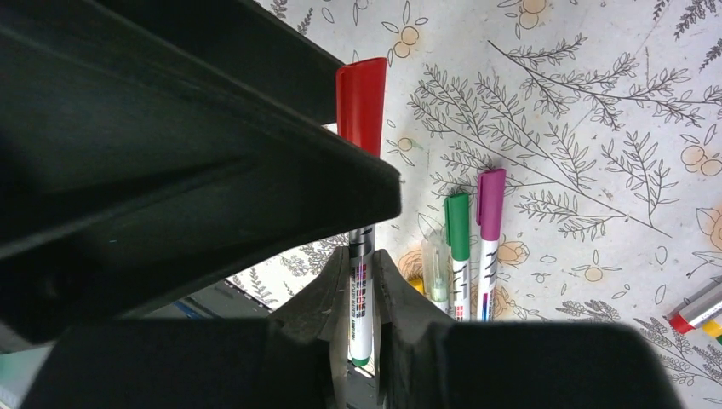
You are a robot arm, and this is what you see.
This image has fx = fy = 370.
Tell me how far into the scene pixel <334, 65> sits, measured from the camera. Roughly is fine. Don't use digits.
five inches
What's the camera depth reading for pixel <287, 267>? Roughly is fine. Don't use digits.
eleven inches
Measured from the camera, is pixel <617, 185> farther than pixel <419, 267>?
no
